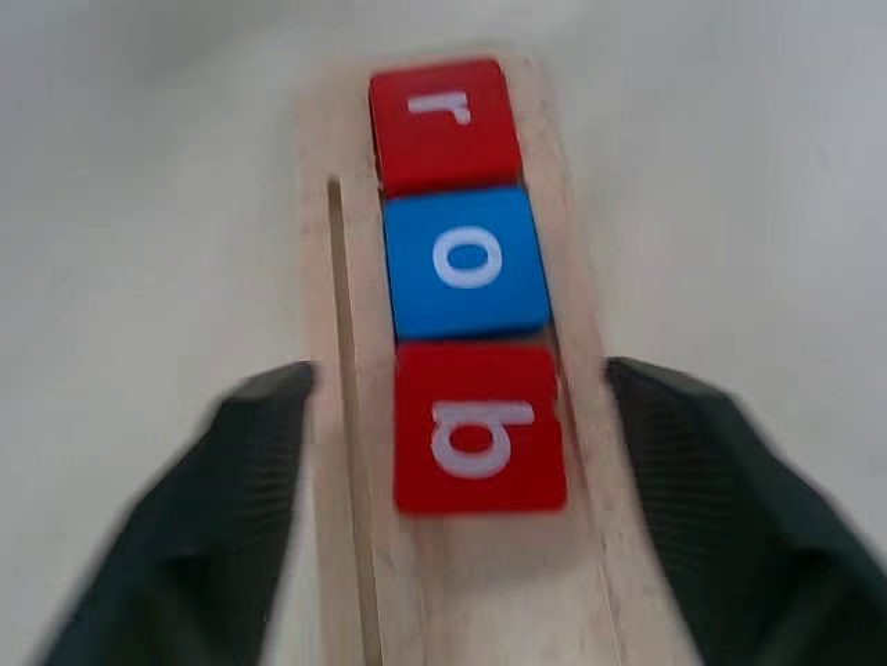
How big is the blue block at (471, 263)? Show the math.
True span: about 3.2 cm
Endpoints: (390, 272), (539, 256)
Span in pixels = sqrt((539 - 390)^2 + (272 - 256)^2) = 150 px
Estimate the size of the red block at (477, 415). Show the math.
True span: about 3.1 cm
Endpoints: (476, 345), (480, 511)
Span in pixels = sqrt((480 - 476)^2 + (511 - 345)^2) = 166 px
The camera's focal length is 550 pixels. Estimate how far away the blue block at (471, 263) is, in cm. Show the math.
Depth = focal length * true span / span in pixels = 550 * 3.2 / 150 = 11.7 cm
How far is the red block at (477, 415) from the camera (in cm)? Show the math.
Depth = focal length * true span / span in pixels = 550 * 3.1 / 166 = 10.3 cm
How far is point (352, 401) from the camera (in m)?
0.12
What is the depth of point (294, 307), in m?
0.13
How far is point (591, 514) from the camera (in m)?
0.11
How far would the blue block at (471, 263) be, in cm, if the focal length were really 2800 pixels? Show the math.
Depth = focal length * true span / span in pixels = 2800 * 3.2 / 150 = 59.7 cm
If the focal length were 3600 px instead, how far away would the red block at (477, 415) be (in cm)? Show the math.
Depth = focal length * true span / span in pixels = 3600 * 3.1 / 166 = 67.2 cm
